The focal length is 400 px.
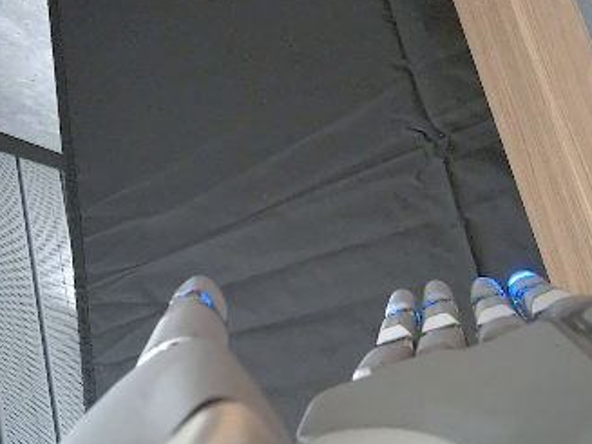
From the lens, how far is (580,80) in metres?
0.27

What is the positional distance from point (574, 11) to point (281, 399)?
2.086 feet

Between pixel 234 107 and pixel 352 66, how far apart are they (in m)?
0.24

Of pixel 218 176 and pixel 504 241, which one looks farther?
pixel 218 176

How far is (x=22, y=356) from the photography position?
146.5cm

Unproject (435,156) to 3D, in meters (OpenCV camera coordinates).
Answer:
(0.216, -0.092, 0.610)

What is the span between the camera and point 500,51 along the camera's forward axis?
1.328 ft

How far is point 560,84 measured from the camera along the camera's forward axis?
296 millimetres

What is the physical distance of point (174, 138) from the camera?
852 millimetres

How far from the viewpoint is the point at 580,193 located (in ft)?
1.02

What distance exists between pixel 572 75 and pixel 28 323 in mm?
1758

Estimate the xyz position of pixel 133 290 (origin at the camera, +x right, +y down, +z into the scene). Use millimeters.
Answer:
(-328, 130, 836)

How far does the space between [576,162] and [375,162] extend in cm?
36.6

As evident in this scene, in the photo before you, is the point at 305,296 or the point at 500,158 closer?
the point at 500,158

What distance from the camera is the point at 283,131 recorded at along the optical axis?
743 millimetres

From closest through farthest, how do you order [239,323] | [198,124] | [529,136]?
[529,136]
[239,323]
[198,124]

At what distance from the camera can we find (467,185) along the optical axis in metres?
0.59

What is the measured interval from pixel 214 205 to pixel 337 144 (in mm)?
265

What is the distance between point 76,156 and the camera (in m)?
0.97

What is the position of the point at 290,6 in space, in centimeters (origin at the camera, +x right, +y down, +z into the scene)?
(-0.7, -36.3, 76.6)

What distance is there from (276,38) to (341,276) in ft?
1.39

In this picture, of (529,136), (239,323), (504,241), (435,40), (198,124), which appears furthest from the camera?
(198,124)

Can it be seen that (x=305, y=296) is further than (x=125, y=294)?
No
